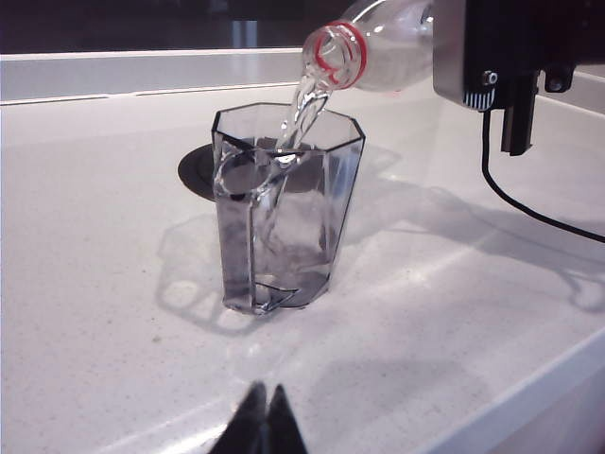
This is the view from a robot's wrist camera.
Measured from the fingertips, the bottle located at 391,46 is 20.1 centimeters away.
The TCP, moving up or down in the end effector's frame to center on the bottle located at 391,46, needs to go 5.2 centimeters up.
